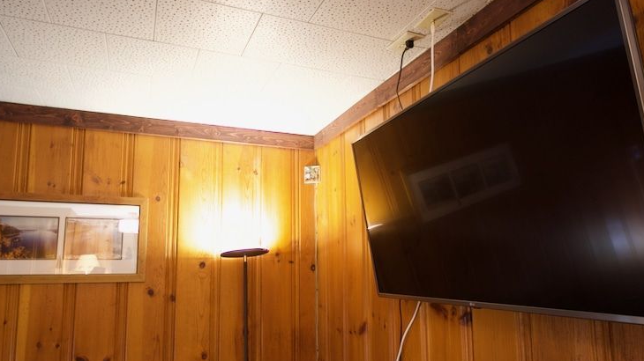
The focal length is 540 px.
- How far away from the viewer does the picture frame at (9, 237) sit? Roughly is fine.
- about 203 centimetres
